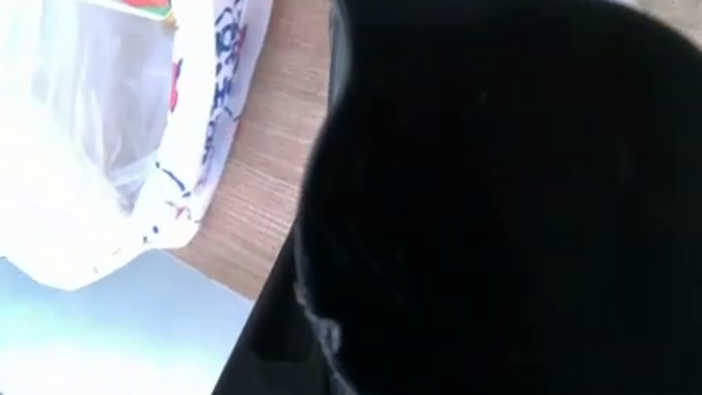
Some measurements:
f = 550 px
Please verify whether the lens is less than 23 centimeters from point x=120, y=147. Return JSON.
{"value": false}
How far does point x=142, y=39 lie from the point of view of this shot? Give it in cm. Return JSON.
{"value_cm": 42.4}
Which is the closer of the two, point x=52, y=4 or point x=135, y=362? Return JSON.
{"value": "point x=52, y=4"}
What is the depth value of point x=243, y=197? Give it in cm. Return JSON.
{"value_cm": 37.7}
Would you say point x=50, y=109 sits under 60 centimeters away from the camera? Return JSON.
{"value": true}
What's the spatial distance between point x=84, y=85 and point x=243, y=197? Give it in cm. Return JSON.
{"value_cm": 14.5}
